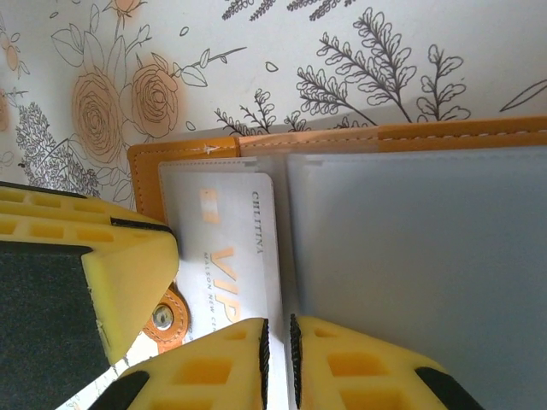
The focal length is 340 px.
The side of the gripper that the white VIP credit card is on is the left.
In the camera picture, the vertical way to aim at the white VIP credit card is up.
